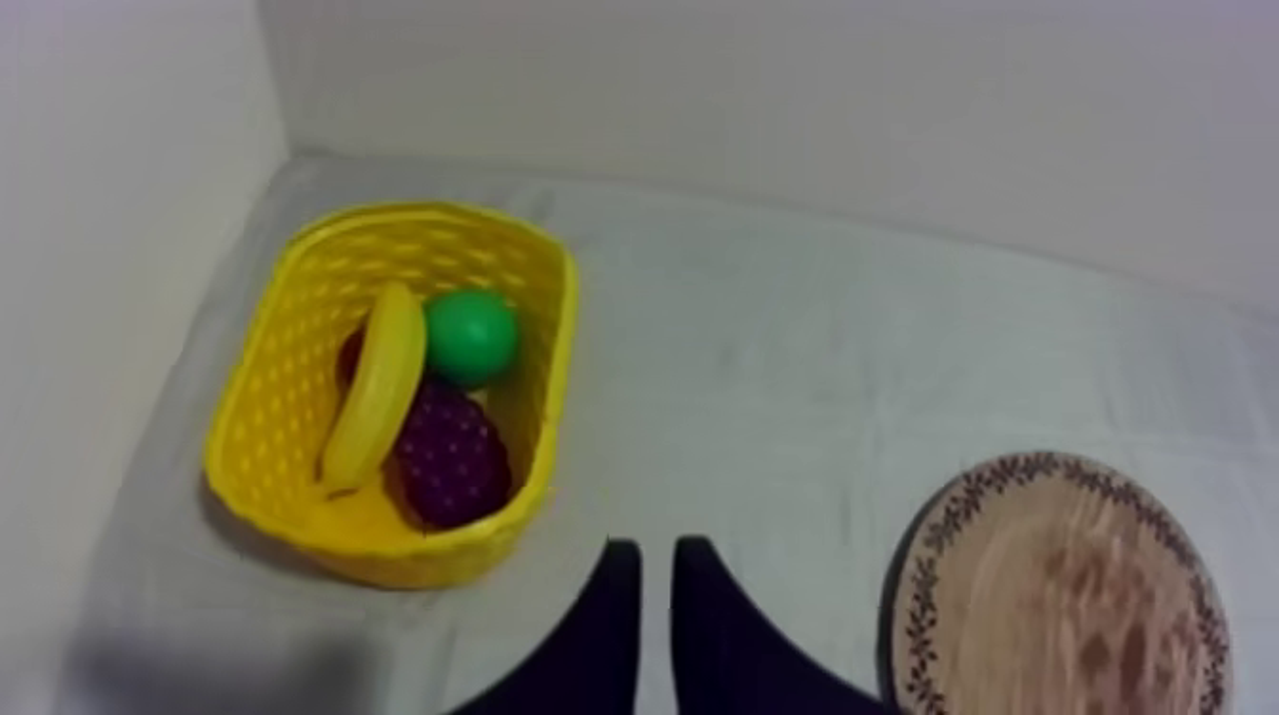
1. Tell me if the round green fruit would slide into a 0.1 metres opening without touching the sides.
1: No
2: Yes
2
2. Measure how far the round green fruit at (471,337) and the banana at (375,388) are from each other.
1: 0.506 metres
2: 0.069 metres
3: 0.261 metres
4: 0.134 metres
2
